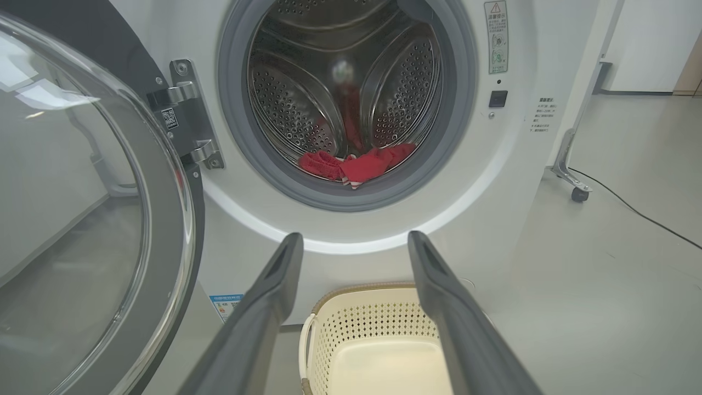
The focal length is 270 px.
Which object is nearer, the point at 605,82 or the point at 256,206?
the point at 256,206

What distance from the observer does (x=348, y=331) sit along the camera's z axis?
508mm

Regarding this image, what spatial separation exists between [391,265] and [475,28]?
1.147 ft

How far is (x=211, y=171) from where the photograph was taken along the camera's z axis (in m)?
0.362

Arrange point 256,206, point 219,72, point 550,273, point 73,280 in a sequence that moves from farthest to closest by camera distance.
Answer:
point 550,273, point 256,206, point 219,72, point 73,280

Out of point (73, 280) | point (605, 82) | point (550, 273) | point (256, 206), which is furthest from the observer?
point (605, 82)

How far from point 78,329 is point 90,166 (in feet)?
0.413

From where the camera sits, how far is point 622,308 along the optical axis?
584 mm

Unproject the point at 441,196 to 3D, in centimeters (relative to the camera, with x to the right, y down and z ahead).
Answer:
(13.7, -2.6, 40.8)

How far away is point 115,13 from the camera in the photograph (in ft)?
0.677

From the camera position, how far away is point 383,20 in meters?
0.520

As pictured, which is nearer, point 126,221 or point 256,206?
point 126,221

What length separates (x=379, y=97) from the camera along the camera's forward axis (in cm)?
61.0

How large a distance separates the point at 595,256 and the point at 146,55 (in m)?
1.036

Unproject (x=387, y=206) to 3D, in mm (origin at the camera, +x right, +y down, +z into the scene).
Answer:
(54, -10, 414)

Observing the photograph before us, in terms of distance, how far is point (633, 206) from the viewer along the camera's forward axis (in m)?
0.926

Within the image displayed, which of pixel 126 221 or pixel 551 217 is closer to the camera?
pixel 126 221

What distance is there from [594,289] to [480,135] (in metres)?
0.578

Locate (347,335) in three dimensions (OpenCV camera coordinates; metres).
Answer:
(-0.010, 0.235, 0.510)

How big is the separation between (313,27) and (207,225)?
0.433 m

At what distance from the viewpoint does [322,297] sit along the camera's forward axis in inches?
18.01

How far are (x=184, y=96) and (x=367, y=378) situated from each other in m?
0.514

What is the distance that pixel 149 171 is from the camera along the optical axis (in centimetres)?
21.1
